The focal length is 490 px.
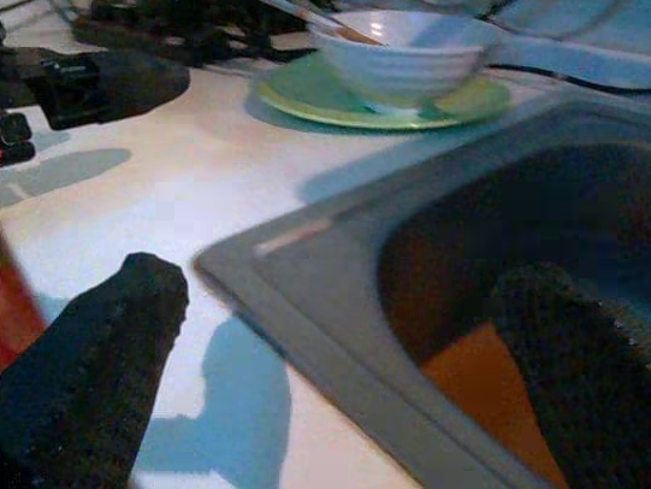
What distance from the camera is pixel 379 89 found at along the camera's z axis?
378mm

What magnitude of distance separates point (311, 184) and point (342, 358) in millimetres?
145

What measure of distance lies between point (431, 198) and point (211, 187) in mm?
139

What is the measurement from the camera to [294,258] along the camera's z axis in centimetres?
24.5

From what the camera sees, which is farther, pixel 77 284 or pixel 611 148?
pixel 611 148

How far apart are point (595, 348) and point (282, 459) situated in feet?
0.371

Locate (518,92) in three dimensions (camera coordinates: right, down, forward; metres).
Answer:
(0.190, -0.151, 0.481)

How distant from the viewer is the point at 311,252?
249 mm

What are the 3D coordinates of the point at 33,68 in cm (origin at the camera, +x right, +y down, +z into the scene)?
(-12.6, -7.6, 20.1)

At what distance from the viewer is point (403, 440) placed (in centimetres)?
16.2

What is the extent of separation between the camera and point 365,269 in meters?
0.241

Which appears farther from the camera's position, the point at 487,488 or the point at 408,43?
the point at 408,43

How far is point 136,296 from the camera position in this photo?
3.07 inches

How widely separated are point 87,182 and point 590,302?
0.312 m

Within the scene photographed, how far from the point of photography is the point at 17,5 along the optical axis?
2.100 ft

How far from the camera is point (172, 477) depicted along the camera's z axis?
6.08 inches

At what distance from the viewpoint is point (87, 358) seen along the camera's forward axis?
2.48 inches

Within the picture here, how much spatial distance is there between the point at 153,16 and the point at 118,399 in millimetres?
568

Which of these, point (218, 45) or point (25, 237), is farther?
point (218, 45)

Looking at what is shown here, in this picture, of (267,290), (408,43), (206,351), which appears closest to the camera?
(206,351)

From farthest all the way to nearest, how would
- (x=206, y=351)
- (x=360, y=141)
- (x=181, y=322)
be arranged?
(x=360, y=141)
(x=206, y=351)
(x=181, y=322)

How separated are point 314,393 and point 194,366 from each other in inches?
1.92

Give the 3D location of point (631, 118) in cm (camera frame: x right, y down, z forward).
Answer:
(26.3, -10.8, 42.1)
